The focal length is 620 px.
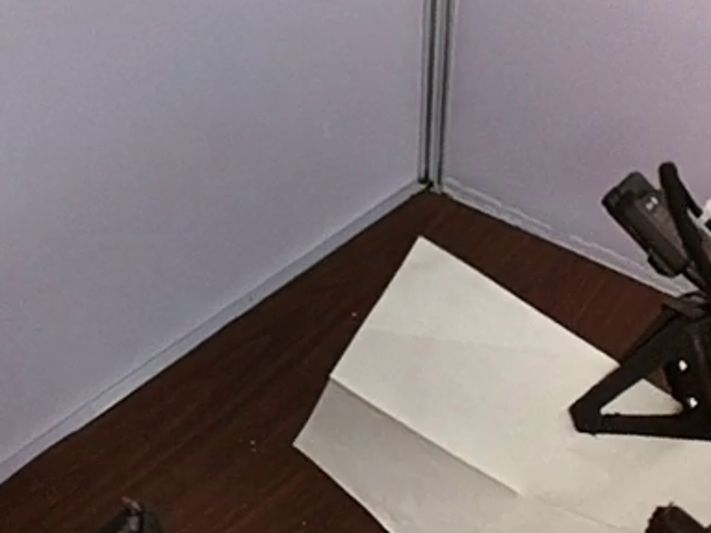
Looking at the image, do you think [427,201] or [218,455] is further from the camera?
[427,201]

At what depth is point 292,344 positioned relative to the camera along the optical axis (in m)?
0.68

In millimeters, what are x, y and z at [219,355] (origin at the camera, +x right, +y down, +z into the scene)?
(-147, 97, 664)

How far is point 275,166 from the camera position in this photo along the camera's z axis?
71.1cm

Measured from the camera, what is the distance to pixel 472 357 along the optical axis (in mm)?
326

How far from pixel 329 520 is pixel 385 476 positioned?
198 mm

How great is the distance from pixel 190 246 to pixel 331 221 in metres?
0.23

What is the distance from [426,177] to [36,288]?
0.60 metres

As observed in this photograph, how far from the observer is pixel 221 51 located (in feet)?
1.92

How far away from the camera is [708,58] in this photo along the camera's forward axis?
591 mm

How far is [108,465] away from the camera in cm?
55.5

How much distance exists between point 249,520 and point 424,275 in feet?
1.00

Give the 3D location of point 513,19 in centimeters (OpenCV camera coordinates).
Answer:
(20.1, -31.7, 74.2)

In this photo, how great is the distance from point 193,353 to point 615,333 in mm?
471

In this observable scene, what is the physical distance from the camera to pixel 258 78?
0.64 meters

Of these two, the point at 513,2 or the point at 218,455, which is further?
the point at 513,2

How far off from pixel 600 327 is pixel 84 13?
616 millimetres

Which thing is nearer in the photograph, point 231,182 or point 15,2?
point 15,2

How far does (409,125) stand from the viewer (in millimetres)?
885

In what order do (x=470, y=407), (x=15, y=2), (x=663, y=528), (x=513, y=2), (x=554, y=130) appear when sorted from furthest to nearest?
(x=554, y=130), (x=513, y=2), (x=15, y=2), (x=470, y=407), (x=663, y=528)

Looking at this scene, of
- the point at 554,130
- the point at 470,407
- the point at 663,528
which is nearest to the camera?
the point at 663,528

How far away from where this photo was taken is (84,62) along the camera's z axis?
1.570ft

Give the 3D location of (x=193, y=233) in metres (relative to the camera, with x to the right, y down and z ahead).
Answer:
(-0.173, -0.034, 0.656)
